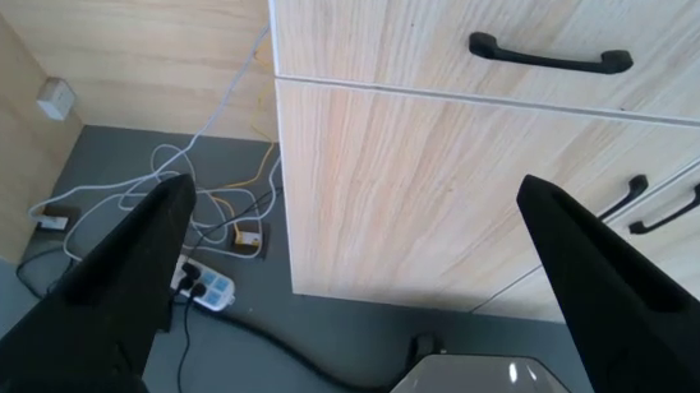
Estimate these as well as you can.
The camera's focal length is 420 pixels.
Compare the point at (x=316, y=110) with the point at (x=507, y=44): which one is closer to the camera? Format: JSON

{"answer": "point at (x=507, y=44)"}

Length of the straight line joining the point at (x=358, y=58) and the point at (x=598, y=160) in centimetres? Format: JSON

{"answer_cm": 29.2}

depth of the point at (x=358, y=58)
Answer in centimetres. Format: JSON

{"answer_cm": 35.5}

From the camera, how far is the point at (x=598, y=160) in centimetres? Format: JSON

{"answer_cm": 46.6}

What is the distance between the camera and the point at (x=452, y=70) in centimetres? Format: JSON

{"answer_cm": 36.5}

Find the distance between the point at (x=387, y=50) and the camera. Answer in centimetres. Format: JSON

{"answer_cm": 34.7}

